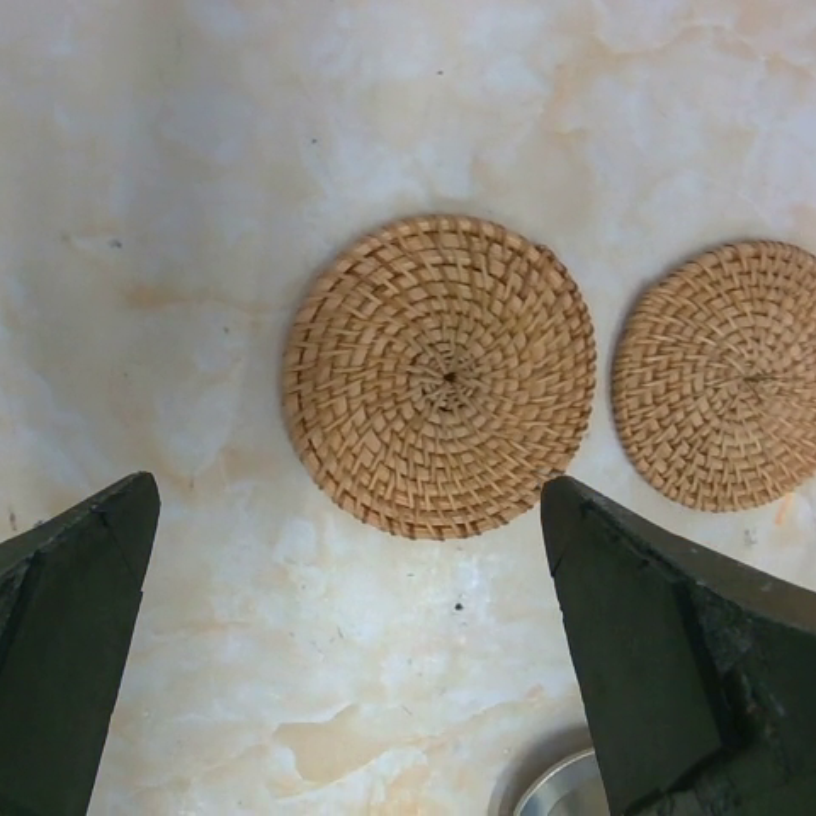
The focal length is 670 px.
How far must I translate sideways so my jaws align with the woven coaster at (441, 352)? Round it.

right 3 cm

If the gripper moves 3 cm in the direction it points, is it still short of the woven coaster at (441, 352), or not?

yes

